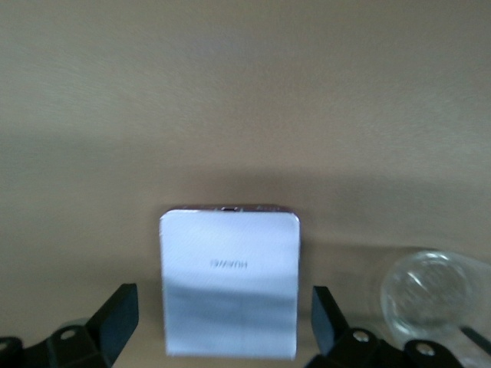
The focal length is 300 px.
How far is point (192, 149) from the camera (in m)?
0.164
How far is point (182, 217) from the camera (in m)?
0.156
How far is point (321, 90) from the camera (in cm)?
16.0
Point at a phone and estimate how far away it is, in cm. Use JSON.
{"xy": [231, 257], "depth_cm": 15.8}
